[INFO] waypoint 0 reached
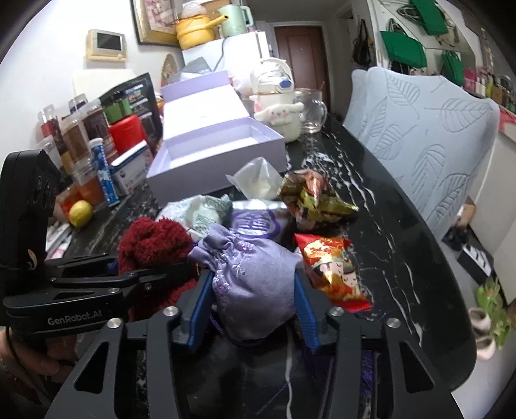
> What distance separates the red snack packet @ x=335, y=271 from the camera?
It's 4.8 inches away.
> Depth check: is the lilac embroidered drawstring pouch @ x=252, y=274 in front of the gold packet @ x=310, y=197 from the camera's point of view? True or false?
true
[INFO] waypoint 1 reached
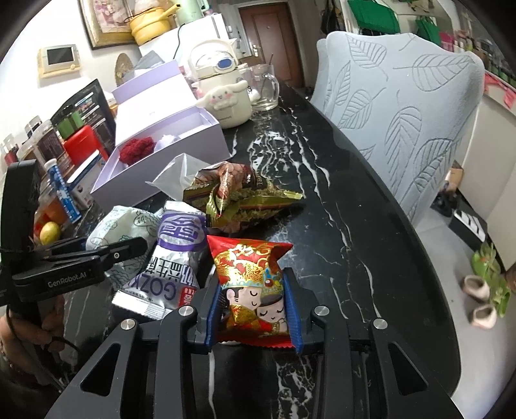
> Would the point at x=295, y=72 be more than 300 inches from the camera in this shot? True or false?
false
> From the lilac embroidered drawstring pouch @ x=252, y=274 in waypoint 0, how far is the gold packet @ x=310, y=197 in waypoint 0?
The distance is about 3.5 inches.
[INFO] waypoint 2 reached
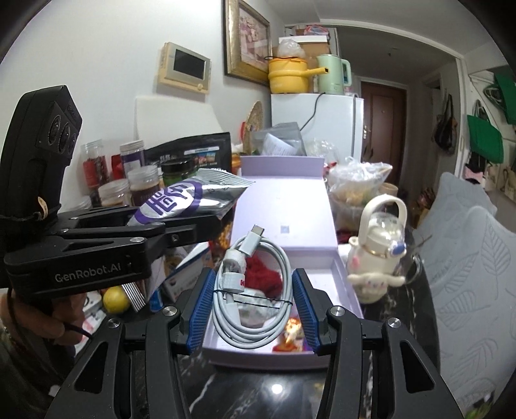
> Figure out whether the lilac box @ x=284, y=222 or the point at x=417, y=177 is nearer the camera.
Closer: the lilac box @ x=284, y=222
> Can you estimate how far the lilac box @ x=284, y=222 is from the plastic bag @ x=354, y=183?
It's about 8.4 inches.
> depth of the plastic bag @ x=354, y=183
Roughly 17.7 inches from the viewpoint.
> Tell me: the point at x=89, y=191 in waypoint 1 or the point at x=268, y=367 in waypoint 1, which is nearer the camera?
The point at x=268, y=367 in waypoint 1, I think.
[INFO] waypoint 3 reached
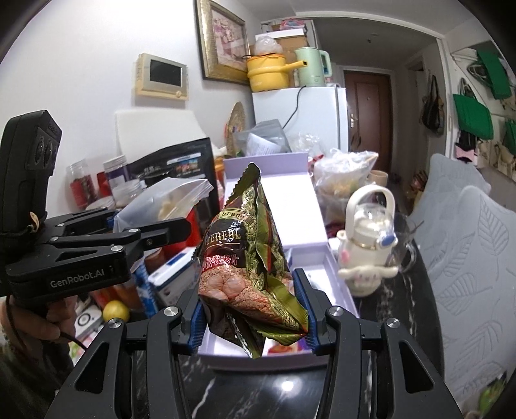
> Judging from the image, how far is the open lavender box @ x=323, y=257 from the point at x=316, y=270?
The distance is about 1.2 inches.
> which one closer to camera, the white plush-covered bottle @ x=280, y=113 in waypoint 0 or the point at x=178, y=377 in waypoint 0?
The point at x=178, y=377 in waypoint 0, by the look of it.
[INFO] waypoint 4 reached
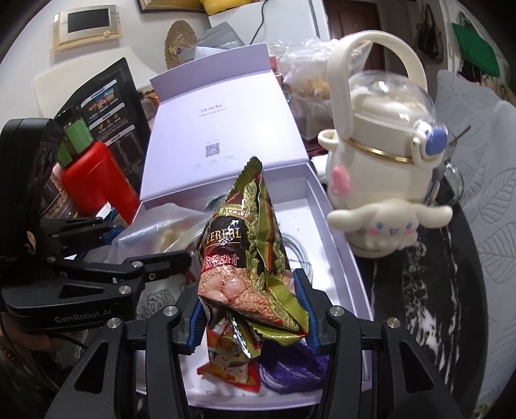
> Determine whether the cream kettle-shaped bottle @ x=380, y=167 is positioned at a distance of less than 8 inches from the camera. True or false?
true
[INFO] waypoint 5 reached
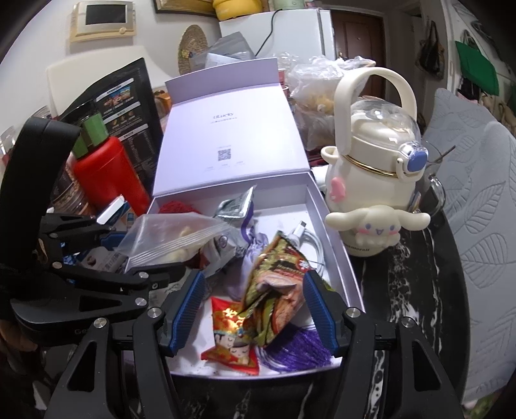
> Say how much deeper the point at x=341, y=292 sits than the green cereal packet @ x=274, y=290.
My estimate is 1.2 inches.
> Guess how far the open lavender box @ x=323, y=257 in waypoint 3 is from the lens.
The open lavender box @ x=323, y=257 in waypoint 3 sits about 15.6 inches away.
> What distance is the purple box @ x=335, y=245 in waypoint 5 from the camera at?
Close to 7.0 inches.
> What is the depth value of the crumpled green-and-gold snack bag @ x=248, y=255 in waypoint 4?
3.7 inches or so.
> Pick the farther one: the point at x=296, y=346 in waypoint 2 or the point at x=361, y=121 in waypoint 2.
My answer is the point at x=361, y=121 in waypoint 2.
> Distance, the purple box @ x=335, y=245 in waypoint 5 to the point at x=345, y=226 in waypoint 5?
About 1.2 inches, straight-line.
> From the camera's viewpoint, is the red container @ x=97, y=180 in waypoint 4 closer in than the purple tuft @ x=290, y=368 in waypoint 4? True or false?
false
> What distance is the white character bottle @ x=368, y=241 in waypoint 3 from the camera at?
The camera is 10.2 inches from the white character bottle @ x=368, y=241 in waypoint 3.
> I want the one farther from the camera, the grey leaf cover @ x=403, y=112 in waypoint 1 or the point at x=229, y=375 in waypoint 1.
The grey leaf cover @ x=403, y=112 in waypoint 1 is deeper.
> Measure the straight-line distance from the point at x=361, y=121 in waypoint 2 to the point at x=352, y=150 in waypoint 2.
Looks like 6.8 inches.
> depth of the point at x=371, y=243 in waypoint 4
The depth is 5.1 inches.
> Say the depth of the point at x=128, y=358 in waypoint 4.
It's 2.1 inches away.
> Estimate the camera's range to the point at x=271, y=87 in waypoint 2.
I'd estimate 36.1 inches.
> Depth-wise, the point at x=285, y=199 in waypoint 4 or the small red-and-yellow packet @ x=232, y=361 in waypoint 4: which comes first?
The nearer one is the small red-and-yellow packet @ x=232, y=361 in waypoint 4.
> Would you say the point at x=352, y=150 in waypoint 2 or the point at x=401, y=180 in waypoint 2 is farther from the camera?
That's the point at x=401, y=180 in waypoint 2.
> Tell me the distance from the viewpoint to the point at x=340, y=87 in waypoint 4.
Depth: 3.6 inches.
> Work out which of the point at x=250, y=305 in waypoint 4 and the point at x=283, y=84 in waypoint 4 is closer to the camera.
The point at x=250, y=305 in waypoint 4 is nearer the lens.
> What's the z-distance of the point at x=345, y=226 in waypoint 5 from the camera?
Approximately 6.1 inches.
